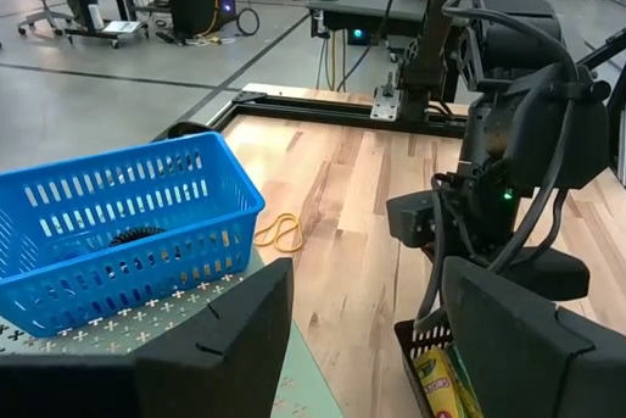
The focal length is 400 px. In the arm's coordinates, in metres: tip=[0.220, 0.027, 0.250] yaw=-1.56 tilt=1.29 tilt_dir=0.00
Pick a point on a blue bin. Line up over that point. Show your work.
Blue bin: at (107, 194)
Where the gripper would land: below the picture
Error right in the picture ≈ -0.174 m
Error up in the picture ≈ 0.157 m
Picture right, in the arm's axes = (cos(yaw), sin(yaw)) = (cos(-1.56), sin(-1.56)) = (0.011, -1.000)
Picture up, in the arm's axes = (-sin(yaw), cos(yaw)) = (1.000, 0.011)
Move = error right * picture right + error up * picture up = -0.174 * (0.011, -1.000) + 0.157 * (1.000, 0.011) = (0.155, 0.176) m
New position = tip + move = (0.220, 0.027) + (0.155, 0.176) = (0.375, 0.203) m
Distance to move = sqrt(0.155^2 + 0.176^2) = 0.235 m
Lined up before moving (within 0.02 m)? 0.235 >= 0.02, so no
